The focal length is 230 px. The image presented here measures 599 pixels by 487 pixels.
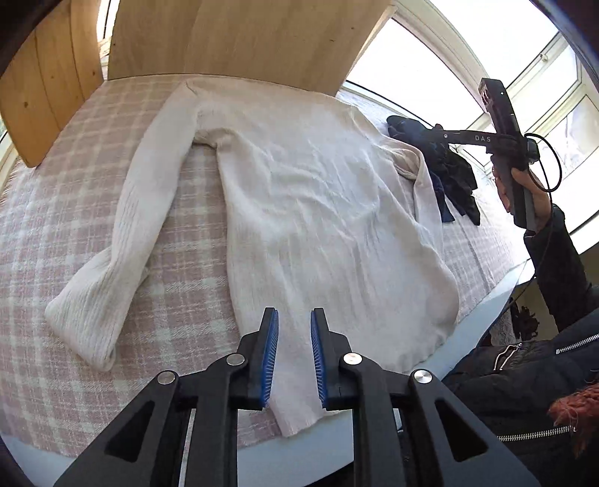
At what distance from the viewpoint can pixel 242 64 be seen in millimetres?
329

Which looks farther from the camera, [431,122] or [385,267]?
[431,122]

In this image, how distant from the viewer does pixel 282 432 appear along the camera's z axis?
0.486 feet

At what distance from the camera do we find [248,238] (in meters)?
0.202

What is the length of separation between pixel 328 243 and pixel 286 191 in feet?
0.242

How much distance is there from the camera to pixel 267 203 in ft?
0.754

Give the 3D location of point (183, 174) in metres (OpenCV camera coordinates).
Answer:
(-0.119, -0.082, 0.212)

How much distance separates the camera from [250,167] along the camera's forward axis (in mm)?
240

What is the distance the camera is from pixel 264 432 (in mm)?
144

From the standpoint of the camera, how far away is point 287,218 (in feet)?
0.760

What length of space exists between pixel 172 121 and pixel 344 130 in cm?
28.1

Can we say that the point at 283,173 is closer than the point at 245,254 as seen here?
No

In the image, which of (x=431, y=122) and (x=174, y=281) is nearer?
(x=174, y=281)

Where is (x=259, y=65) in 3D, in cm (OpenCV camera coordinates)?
(-7.1, -36.9, 33.8)

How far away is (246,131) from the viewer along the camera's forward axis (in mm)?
265

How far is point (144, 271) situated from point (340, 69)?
49.9 cm

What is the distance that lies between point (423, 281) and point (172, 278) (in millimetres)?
304
